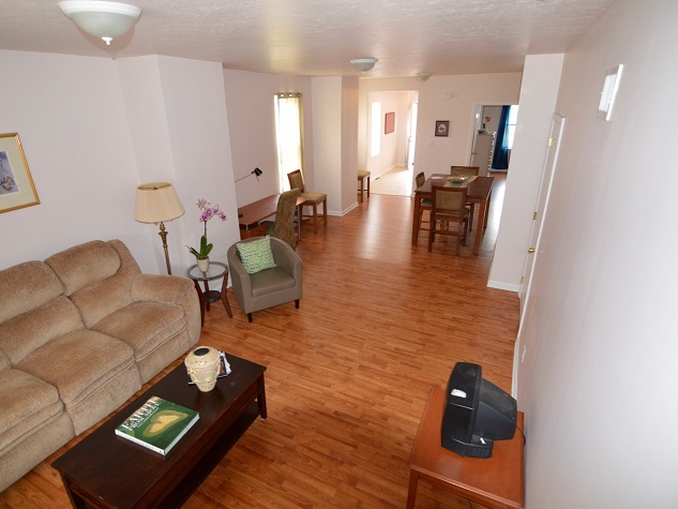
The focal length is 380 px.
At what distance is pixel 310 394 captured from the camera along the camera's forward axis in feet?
9.80

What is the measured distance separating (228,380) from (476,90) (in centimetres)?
804

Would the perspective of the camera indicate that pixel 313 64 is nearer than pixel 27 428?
No

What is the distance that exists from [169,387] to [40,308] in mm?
1319

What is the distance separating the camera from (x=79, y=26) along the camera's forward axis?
5.15ft

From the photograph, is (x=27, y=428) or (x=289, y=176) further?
(x=289, y=176)

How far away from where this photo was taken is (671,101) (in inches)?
35.4

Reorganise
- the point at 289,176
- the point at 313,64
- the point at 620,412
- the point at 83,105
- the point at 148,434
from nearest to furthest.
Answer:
the point at 620,412, the point at 148,434, the point at 83,105, the point at 313,64, the point at 289,176

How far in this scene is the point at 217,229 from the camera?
174 inches

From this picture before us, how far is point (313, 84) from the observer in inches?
267

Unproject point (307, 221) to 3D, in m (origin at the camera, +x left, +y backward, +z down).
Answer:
(0.59, -7.10, -0.63)

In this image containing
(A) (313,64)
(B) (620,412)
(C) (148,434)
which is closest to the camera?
(B) (620,412)

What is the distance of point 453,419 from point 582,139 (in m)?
1.56

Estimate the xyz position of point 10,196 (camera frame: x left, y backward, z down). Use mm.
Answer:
(2610, -2893, -459)

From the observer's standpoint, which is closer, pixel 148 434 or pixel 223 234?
pixel 148 434

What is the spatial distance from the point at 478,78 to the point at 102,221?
303 inches

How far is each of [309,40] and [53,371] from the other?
2869 millimetres

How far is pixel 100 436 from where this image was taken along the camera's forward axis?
6.85 feet

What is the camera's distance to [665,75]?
96cm

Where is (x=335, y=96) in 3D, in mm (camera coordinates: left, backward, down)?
(64, -6697, -2798)

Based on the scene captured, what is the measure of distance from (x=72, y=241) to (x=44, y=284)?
679 mm

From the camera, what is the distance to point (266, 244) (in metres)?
4.18

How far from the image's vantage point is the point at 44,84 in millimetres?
3034
